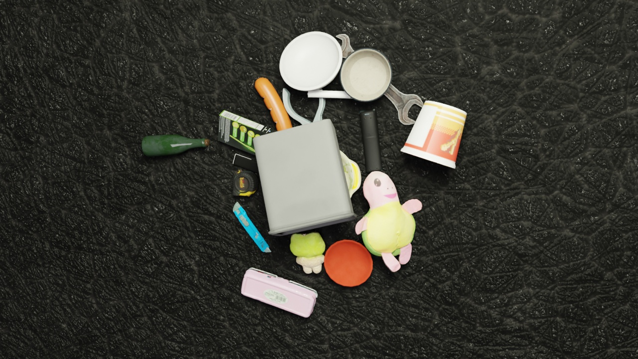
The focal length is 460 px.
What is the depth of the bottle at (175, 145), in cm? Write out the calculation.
Edge pixels: (141, 146), (209, 143)
Real size across the line of sight ~ 17.5 cm
Size in the image = sqrt((209 - 141)**2 + (146 - 143)**2) = 68 px
Distance from the camera = focal length * real size / size in the image = 460 * 17.5 / 68 = 118.4 cm
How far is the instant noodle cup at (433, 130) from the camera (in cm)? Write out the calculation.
Edge pixels: (446, 104), (428, 160)
Real size across the line of sight ~ 13.1 cm
Size in the image = sqrt((446 - 428)**2 + (160 - 104)**2) = 59 px
Distance from the camera = focal length * real size / size in the image = 460 * 13.1 / 59 = 102.1 cm
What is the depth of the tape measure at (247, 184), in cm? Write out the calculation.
Edge pixels: (245, 170), (245, 196)
Real size across the line of sight ~ 6.7 cm
Size in the image = 196 - 170 = 26 px
Distance from the camera = focal length * real size / size in the image = 460 * 6.7 / 26 = 118.5 cm
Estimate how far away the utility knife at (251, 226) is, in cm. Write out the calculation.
Edge pixels: (234, 204), (267, 252)
Real size across the line of sight ~ 15.3 cm
Size in the image = sqrt((267 - 234)**2 + (252 - 204)**2) = 58 px
Distance from the camera = focal length * real size / size in the image = 460 * 15.3 / 58 = 121.3 cm
